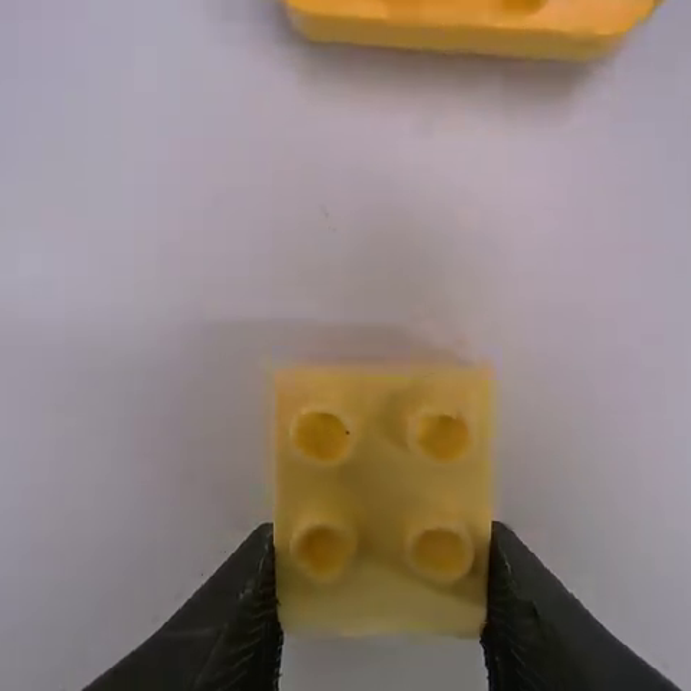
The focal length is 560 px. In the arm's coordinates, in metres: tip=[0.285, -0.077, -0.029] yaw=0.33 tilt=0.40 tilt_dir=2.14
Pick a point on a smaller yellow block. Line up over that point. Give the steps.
Smaller yellow block: pixel (382, 497)
Where the gripper would land: (379, 554)
Gap right in the picture ≈ 0.002 m
Gap up in the picture ≈ 0.015 m
Picture right, in the arm's axes = (cos(yaw), sin(yaw)) = (cos(0.33), sin(0.33)) = (0.946, 0.324)
Picture up, in the arm's axes = (-sin(yaw), cos(yaw)) = (-0.324, 0.946)
Move = gap right × picture right + gap up × picture up = 0.002 × (0.946, 0.324) + 0.015 × (-0.324, 0.946) = (-0.003, 0.015) m
Target = tip + move = (0.285, -0.077) + (-0.003, 0.015) = (0.282, -0.062) m
Distance to move = √((-0.003)² + 0.015²) = 0.015 m
Lined up to begin with (within 0.02 m)? 0.015 < 0.02, so yes
